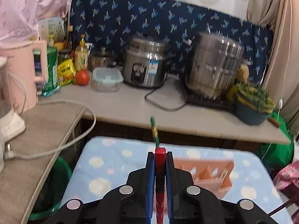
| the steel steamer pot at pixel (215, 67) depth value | 76.7 centimetres |
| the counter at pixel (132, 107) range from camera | 73.4 centimetres |
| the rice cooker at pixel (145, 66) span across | 24.1 centimetres |
